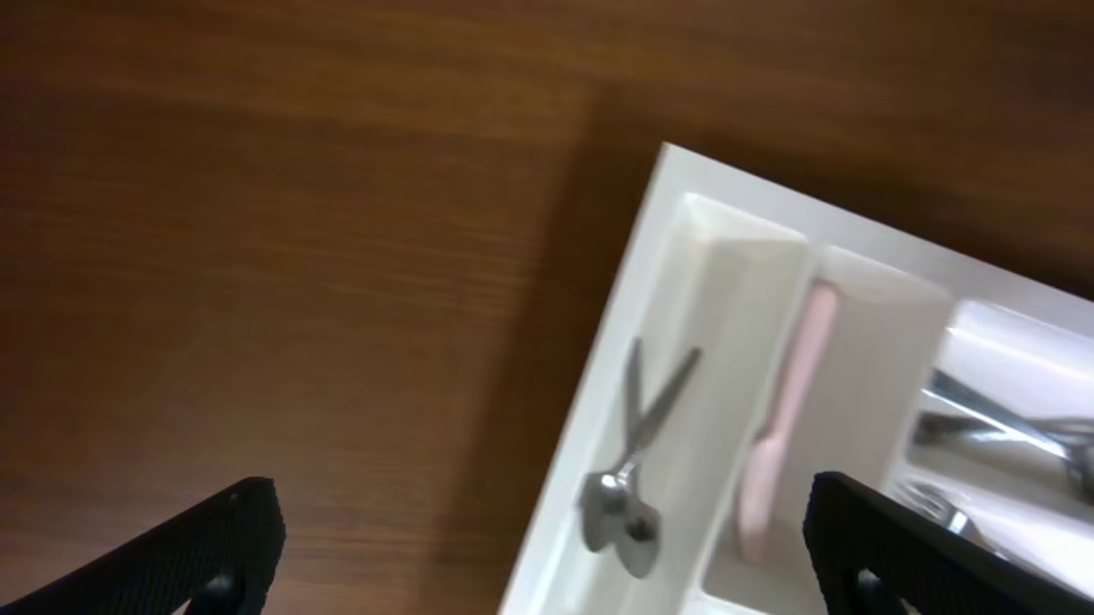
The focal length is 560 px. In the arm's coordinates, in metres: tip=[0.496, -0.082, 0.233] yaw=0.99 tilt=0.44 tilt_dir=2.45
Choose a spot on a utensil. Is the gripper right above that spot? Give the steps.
Utensil: pixel (621, 520)
Spot straight below the gripper: (525, 358)
Error right in the picture ≈ 0.059 m
Error up in the picture ≈ -0.098 m
Picture right, in the arm's axes = (cos(yaw), sin(yaw)) = (cos(0.99), sin(0.99)) = (0.549, 0.836)
Picture up, in the arm's axes = (-sin(yaw), cos(yaw)) = (-0.836, 0.549)
Move = error right * picture right + error up * picture up = 0.059 * (0.549, 0.836) + (-0.098) * (-0.836, 0.549) = (0.114, -0.004) m
Target = tip + move = (0.496, -0.082) + (0.114, -0.004) = (0.610, -0.086) m
Length of the move = sqrt(0.114^2 + (-0.004)^2) = 0.114 m
Lined up (within 0.02 m)? 0.114 >= 0.02, so no
